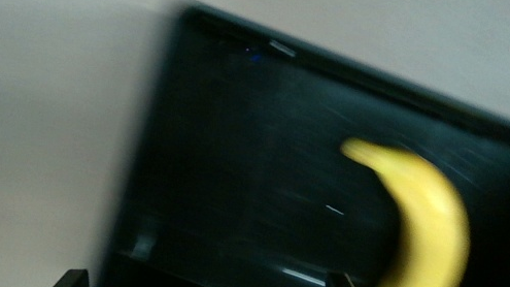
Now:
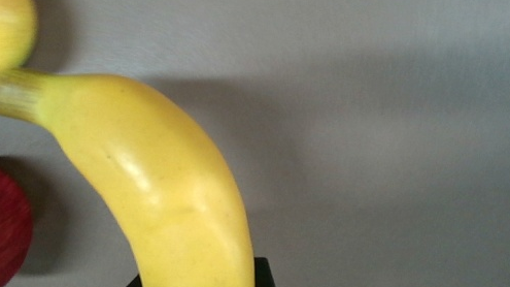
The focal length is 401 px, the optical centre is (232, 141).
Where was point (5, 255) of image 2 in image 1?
out of view
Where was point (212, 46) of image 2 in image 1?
out of view
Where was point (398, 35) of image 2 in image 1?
out of view
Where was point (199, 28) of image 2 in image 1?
out of view
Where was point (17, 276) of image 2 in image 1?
out of view
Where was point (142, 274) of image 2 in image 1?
on the gripper
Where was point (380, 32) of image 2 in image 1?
out of view
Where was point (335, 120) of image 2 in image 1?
out of view
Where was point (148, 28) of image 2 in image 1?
out of view
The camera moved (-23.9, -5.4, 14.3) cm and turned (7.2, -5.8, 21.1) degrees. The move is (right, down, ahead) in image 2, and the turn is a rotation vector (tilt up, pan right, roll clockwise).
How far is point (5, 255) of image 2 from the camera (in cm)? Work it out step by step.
Same point in image 1: out of view, so can't triangulate
Depth by eye ≈ 18.8 cm
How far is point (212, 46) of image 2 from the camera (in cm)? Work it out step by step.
Same point in image 1: out of view, so can't triangulate
Depth by eye ≈ 20.0 cm
